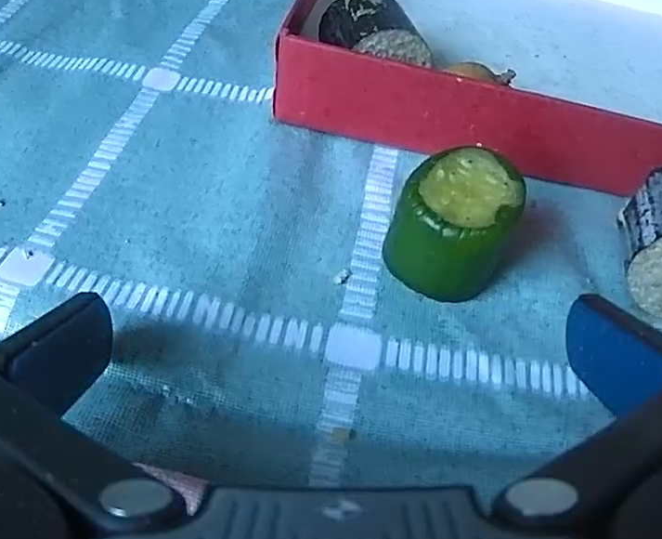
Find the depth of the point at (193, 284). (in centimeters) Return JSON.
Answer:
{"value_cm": 17.8}
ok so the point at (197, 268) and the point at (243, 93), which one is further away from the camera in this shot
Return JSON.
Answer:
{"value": "point at (243, 93)"}
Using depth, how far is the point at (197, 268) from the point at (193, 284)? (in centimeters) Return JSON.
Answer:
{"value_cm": 0.6}
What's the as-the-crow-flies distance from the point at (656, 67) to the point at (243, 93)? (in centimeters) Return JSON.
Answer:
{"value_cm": 19.7}
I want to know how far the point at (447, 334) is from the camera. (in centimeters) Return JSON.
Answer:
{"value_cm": 17.7}
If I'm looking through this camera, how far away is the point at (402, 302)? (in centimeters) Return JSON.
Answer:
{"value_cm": 18.3}
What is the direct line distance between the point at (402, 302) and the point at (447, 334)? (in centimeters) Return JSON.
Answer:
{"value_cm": 1.5}
